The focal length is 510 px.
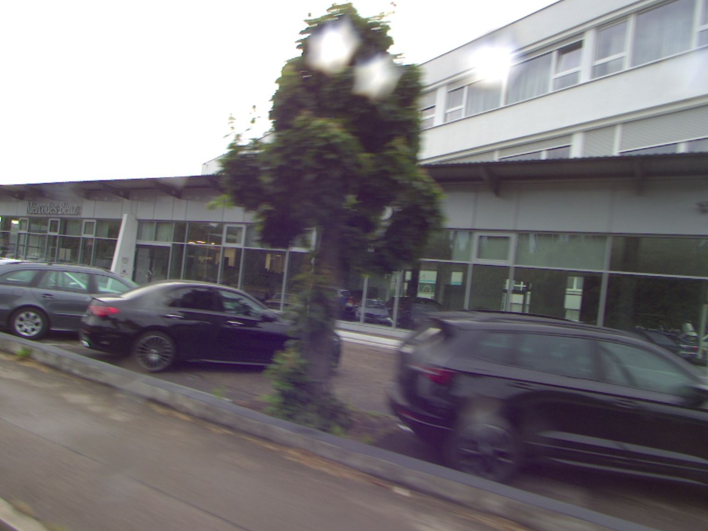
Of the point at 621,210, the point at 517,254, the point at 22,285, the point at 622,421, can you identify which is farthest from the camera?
the point at 517,254

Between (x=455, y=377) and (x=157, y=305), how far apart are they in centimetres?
512

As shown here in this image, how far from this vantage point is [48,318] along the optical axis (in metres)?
9.37

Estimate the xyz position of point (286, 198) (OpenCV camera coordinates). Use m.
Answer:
(-0.80, -0.75, 5.97)

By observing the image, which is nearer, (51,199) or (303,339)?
(303,339)

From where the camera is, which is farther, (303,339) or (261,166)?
(303,339)

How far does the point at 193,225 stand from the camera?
23.3 meters

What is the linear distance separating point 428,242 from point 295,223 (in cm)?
176

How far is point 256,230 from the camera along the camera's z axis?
7.01m

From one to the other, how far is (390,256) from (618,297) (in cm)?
967

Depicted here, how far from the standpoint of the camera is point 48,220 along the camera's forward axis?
28117 millimetres

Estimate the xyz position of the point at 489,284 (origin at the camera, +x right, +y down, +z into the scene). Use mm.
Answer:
(5699, 810, 22272)

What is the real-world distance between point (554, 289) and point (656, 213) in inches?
473

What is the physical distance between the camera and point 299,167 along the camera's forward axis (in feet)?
18.0

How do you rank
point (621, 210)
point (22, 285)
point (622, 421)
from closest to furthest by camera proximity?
point (622, 421)
point (22, 285)
point (621, 210)

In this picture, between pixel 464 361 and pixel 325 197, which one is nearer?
pixel 464 361

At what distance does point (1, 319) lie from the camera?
8.94 meters

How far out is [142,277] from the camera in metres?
24.4

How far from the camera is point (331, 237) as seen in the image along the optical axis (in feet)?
21.0

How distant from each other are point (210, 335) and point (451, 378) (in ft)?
15.1

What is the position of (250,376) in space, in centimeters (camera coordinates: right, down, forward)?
(-176, 181, 848)

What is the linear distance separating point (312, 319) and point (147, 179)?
1780cm

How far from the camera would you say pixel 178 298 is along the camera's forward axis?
810cm
